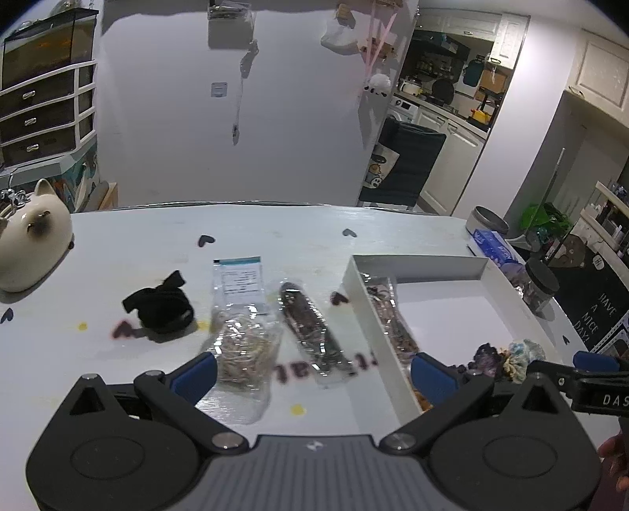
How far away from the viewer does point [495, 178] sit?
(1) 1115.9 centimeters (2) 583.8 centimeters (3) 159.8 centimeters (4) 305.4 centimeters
(3)

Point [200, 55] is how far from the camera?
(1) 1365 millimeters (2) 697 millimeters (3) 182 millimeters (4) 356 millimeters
(2)

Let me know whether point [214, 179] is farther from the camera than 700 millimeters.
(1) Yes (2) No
(1)

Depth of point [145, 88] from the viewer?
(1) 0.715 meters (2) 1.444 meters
(1)

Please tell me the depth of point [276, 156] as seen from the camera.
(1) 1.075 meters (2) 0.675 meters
(1)

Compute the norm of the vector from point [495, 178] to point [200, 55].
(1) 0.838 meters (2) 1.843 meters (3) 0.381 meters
(2)

